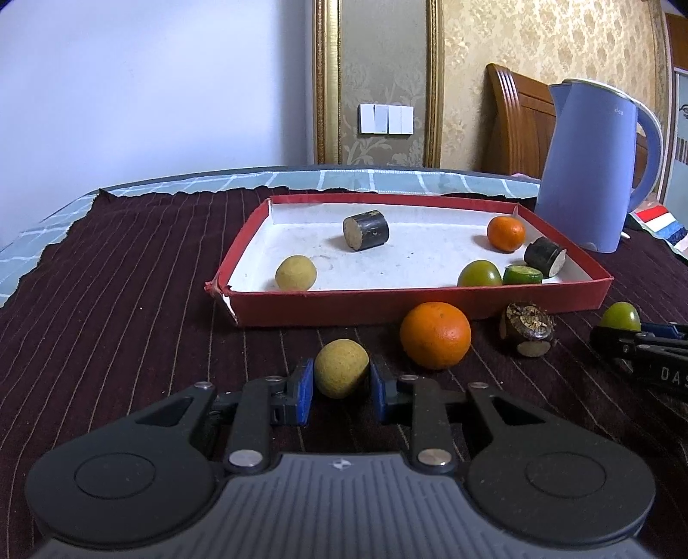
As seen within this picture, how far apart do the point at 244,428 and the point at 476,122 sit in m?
1.210

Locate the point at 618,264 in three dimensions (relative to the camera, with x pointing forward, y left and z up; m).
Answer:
(0.306, -0.361, 0.029)

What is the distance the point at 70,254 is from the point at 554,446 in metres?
0.501

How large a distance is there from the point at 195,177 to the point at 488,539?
2.395 feet

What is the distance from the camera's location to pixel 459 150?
1.018m

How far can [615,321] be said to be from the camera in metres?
0.158

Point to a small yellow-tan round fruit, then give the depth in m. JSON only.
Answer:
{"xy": [341, 368], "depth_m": 0.140}

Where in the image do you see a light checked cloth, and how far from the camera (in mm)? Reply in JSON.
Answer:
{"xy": [215, 181], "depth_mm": 580}

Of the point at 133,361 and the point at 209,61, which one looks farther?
the point at 209,61

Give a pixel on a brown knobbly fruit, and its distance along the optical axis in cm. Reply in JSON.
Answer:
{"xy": [528, 329], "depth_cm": 18.3}

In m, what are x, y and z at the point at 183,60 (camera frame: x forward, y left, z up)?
(0.673, 0.452, 0.647)

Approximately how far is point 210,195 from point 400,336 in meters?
0.416

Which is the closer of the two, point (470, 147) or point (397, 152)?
point (397, 152)

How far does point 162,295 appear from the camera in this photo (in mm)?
249

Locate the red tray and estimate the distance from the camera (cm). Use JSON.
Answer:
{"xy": [413, 301], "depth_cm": 19.9}

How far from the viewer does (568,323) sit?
0.214 metres

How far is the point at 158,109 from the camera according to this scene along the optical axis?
2.380ft

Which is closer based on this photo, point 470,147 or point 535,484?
point 535,484

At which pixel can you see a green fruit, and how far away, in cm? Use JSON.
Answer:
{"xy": [480, 273], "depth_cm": 21.9}

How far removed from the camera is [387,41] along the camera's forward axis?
72.7cm

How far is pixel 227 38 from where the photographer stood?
67.6 cm

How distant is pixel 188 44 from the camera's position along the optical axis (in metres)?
0.651
